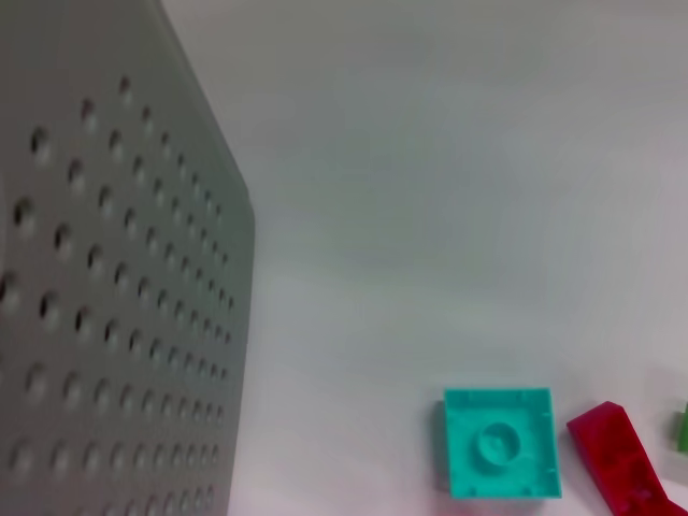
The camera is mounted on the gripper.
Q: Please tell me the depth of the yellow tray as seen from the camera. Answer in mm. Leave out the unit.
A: Not in this picture
Q: Please estimate how far the point at (632, 418) lies from the point at (333, 80). Answer in mm. Leave out the unit.
A: 152
Q: Depth of the point at (58, 296) from the viewer? Answer in mm. Leave out the unit.
A: 96
Q: I'm trying to figure out if the teal block or the point at (25, 324) is closer to the camera. Which?
A: point at (25, 324)
